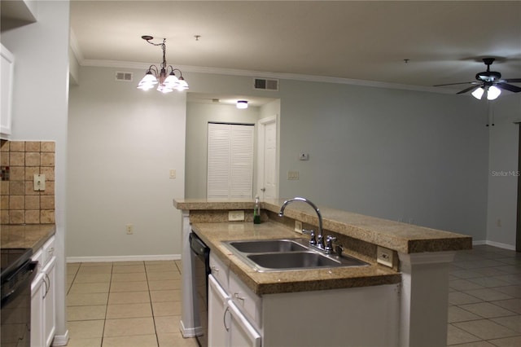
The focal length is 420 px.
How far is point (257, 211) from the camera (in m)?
3.215
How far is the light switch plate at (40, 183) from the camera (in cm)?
291.6
